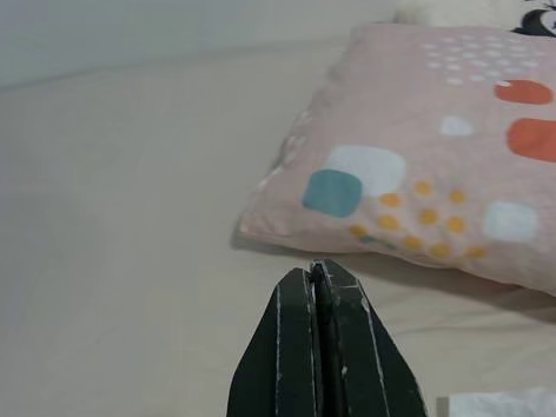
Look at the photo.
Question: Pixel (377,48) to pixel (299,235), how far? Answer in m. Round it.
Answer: 0.24m.

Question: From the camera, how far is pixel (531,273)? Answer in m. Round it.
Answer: 0.38m.

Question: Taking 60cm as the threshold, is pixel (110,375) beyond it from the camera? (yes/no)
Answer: No.

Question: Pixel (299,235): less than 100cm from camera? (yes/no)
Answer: Yes.

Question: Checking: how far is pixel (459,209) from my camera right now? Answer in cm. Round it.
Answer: 39cm.

